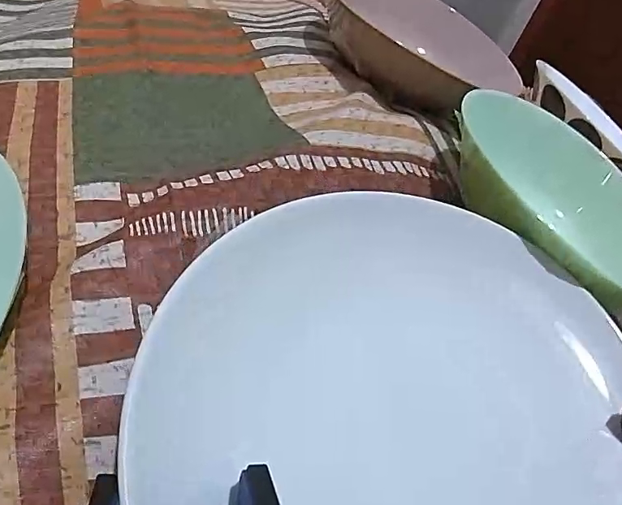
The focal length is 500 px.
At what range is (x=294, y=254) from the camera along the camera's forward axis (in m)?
0.166

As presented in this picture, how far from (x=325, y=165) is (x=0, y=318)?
0.157 metres

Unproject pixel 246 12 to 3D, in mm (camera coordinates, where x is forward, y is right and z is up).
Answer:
(384, -42, 203)

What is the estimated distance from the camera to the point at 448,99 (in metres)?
0.297

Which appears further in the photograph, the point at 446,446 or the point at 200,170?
the point at 200,170

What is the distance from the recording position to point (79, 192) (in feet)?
0.646

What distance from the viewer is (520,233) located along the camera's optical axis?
8.10 inches

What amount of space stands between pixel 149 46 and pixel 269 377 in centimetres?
24.6

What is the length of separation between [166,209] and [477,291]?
131mm

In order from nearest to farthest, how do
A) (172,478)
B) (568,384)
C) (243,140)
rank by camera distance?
(172,478), (568,384), (243,140)

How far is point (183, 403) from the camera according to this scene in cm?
12.0

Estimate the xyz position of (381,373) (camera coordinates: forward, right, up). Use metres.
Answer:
(0.162, 0.024, -0.039)

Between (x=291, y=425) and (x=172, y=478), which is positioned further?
(x=291, y=425)

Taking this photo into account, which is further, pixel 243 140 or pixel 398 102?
pixel 398 102

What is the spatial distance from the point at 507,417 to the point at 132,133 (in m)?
0.209

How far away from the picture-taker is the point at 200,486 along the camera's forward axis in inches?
4.28

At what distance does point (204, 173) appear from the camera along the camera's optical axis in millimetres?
221

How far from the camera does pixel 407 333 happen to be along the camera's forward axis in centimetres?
17.7

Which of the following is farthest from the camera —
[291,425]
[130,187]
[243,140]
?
[243,140]

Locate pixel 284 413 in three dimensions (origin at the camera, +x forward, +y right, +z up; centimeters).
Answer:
(13.7, -0.7, -4.6)

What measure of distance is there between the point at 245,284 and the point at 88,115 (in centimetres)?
14.9

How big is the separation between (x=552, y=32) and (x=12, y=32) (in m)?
2.322

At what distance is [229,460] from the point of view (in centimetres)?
11.9
